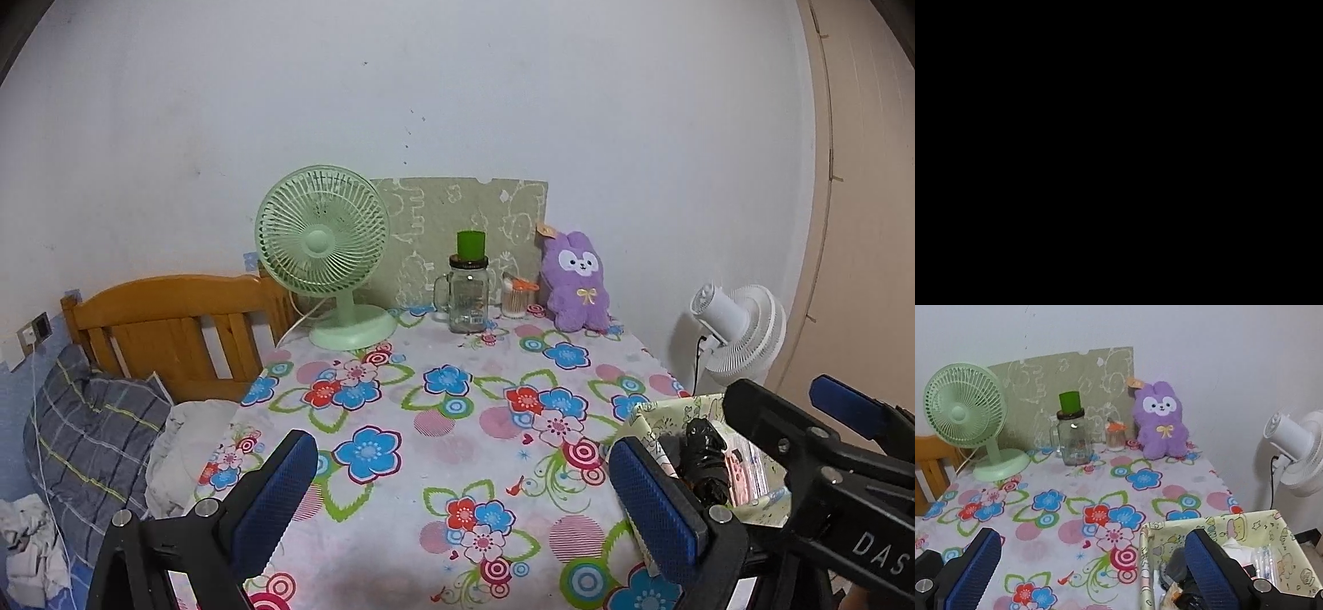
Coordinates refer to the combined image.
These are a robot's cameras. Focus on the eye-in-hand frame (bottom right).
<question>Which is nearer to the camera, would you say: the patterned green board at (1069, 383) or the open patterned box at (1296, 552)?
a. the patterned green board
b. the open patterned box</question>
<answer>b.</answer>
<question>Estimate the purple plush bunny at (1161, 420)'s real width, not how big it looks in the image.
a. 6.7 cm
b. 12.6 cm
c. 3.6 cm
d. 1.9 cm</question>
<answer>b.</answer>
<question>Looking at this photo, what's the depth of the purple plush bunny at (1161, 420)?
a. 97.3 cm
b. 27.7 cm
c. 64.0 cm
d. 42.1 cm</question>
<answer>c.</answer>
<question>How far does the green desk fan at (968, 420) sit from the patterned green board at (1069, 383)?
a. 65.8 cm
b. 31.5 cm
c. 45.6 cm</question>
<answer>b.</answer>
